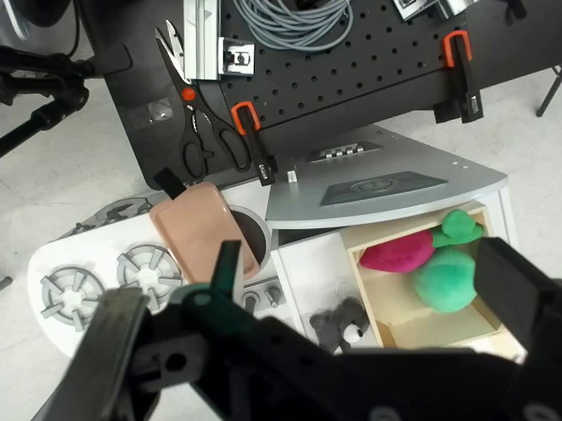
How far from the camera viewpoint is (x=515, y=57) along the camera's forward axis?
1.709 feet

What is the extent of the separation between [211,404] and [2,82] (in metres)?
0.344

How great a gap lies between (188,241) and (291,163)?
13.35 inches

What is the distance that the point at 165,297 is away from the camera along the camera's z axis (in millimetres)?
911

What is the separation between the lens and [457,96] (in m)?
0.527

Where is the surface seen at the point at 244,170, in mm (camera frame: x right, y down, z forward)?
(-49, -54, 571)

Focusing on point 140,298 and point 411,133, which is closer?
point 140,298

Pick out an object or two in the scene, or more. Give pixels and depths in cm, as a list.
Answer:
- green plushie (445, 281): 41.2 cm
- box (391, 305): 48.6 cm

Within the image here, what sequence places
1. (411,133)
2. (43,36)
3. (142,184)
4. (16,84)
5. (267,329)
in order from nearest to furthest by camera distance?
(267,329)
(16,84)
(43,36)
(411,133)
(142,184)

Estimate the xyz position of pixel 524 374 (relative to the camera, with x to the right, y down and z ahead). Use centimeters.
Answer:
(4.4, 3.0, 7.7)

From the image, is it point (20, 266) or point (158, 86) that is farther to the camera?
point (20, 266)

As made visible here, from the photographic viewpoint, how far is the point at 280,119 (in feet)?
1.792

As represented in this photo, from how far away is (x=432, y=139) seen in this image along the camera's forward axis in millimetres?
1247

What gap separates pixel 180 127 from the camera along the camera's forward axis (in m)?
0.566

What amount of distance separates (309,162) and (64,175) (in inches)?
37.44

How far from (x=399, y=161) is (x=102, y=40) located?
0.419 m

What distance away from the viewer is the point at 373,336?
0.487m

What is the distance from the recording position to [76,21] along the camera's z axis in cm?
52.5
